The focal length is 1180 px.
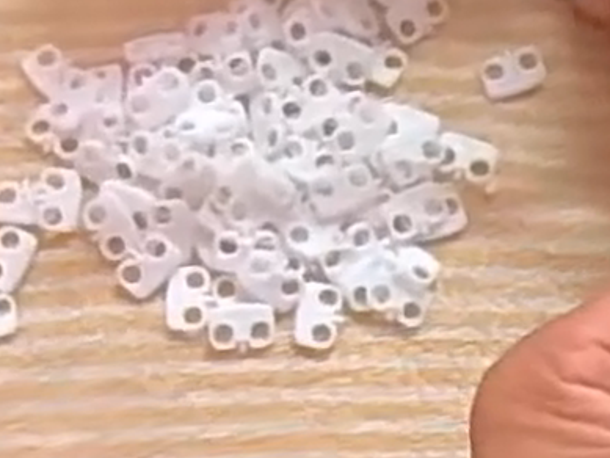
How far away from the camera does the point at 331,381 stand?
32.6cm

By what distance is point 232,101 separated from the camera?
341mm

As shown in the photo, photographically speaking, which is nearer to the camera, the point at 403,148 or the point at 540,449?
the point at 540,449

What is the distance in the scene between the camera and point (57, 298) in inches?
12.92

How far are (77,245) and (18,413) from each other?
50 millimetres

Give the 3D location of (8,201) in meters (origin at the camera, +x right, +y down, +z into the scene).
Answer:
(-0.084, -0.008, 0.333)

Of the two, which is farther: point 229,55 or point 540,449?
point 229,55

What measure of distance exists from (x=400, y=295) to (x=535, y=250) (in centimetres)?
4.2

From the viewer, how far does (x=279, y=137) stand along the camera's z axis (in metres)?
0.337

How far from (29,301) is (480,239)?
0.421ft

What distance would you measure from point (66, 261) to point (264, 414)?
0.232 ft

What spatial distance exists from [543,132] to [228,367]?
113 mm

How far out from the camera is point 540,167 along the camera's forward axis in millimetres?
343

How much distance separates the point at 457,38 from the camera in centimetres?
35.3

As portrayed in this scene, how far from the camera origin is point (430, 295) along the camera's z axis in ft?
1.085

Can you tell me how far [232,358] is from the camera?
32.5 centimetres

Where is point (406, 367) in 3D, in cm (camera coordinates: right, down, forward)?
(2.8, 3.9, 32.9)

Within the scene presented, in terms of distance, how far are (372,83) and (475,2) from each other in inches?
1.59

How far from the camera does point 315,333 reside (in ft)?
1.068

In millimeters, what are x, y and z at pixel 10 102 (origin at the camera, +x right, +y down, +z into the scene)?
(-87, -37, 345)
